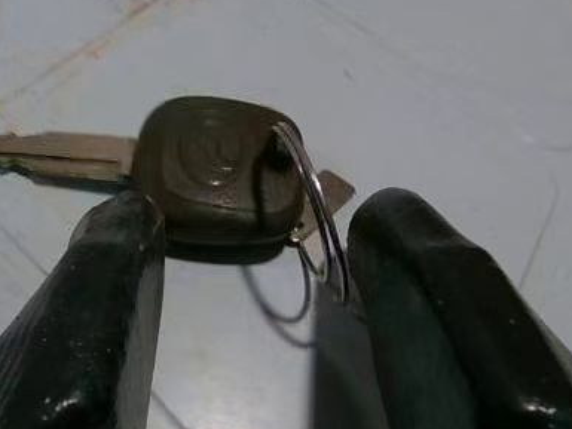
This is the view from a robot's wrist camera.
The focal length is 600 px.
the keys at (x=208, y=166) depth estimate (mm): 111
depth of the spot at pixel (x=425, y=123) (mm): 151
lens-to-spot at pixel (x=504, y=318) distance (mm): 70
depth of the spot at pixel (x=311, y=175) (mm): 114
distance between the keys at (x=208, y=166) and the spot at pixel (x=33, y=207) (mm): 35
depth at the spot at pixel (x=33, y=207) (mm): 110
